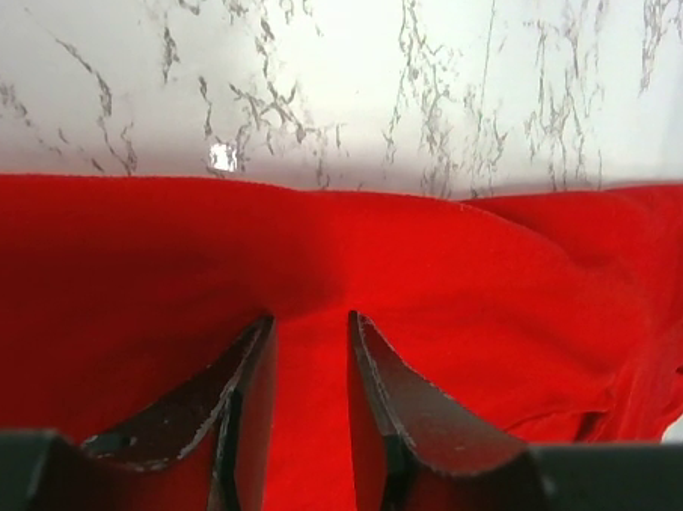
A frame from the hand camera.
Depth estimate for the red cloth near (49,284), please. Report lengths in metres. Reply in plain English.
The distance between the lens and the red cloth near (49,284) is 0.104 meters.
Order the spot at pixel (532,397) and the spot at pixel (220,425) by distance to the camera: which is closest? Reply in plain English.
The nearer to the camera, of the spot at pixel (532,397) and the spot at pixel (220,425), is the spot at pixel (220,425).
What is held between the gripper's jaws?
Nothing, the jaws are open
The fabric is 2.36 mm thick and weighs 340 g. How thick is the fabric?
The fabric is 2.36 mm thick.
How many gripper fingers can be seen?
Two
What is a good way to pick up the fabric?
Pinch a raised fold or an edge gently, then lift slowly so it doesn't slip or snag.
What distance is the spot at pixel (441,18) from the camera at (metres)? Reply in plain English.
Seen from the camera, the spot at pixel (441,18) lies at a depth of 0.174 meters.
